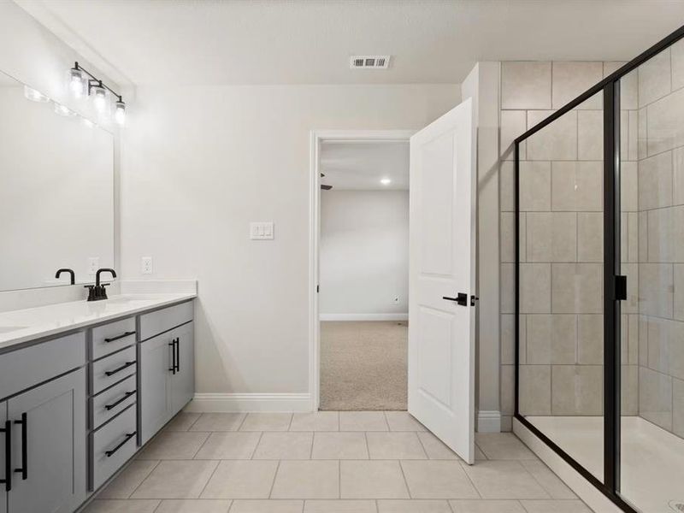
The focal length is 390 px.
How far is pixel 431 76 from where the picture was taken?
2.75 metres

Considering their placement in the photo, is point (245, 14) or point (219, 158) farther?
point (219, 158)

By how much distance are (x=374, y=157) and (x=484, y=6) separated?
307cm

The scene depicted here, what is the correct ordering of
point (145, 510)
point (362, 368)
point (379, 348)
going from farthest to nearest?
point (379, 348)
point (362, 368)
point (145, 510)

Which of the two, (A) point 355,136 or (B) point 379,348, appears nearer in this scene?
(A) point 355,136

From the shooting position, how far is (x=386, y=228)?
726 centimetres

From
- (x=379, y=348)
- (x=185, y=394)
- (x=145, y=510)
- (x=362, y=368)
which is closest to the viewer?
(x=145, y=510)

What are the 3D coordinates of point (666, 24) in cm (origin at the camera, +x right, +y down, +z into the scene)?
(181, -130, 215)

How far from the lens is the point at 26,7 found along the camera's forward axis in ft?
6.62

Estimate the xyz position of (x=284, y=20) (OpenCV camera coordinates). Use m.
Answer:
(-0.31, -1.28, 2.10)

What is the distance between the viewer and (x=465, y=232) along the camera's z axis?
7.15 feet

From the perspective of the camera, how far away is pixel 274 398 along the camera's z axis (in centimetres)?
285

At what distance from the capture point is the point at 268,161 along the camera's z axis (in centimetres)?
287

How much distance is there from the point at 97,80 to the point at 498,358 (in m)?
3.18

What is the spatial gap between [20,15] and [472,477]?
11.1ft

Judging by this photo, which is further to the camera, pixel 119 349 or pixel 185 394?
pixel 185 394

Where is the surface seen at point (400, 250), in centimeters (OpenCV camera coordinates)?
(110, -10, 724)

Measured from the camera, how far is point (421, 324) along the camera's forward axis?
266 centimetres

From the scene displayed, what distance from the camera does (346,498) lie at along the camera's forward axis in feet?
6.02

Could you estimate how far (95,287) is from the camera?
246cm

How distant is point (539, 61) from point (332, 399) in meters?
2.86

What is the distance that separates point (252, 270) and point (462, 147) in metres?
1.68

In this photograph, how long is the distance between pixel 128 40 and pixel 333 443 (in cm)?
272
